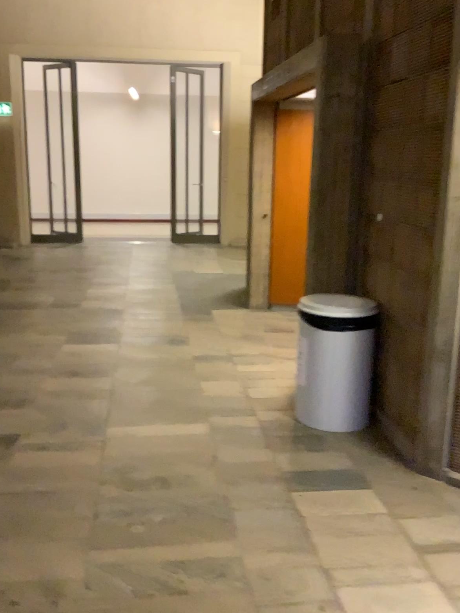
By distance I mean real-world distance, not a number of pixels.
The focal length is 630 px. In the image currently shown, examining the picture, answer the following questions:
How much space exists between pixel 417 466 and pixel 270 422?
896mm

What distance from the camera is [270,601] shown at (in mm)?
2257

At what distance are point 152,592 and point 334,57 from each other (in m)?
3.06

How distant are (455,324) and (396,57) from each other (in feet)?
5.08

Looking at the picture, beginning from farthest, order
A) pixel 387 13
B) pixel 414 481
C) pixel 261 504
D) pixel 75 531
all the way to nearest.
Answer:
pixel 387 13 > pixel 414 481 > pixel 261 504 > pixel 75 531

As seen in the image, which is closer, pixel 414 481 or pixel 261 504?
pixel 261 504

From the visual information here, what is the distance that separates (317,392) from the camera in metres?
3.64

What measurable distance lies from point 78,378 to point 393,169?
8.16 feet

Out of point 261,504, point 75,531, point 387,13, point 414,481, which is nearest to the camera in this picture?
point 75,531

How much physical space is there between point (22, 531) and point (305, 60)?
334cm

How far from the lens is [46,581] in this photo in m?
2.33

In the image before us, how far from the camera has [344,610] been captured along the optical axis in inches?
87.5

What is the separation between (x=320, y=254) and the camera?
4.00 metres

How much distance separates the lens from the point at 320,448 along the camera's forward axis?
3.45 meters

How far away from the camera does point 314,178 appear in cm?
391

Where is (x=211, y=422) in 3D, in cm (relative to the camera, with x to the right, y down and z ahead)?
(-11, 68, 375)

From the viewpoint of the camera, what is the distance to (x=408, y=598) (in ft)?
7.53

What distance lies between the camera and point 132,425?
12.0 feet

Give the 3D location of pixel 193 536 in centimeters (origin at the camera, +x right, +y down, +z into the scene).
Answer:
(-15, 94, 262)

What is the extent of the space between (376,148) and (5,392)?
2796 millimetres

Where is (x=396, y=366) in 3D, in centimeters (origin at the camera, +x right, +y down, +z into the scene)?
(91, 33, 348)

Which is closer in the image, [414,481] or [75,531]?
[75,531]
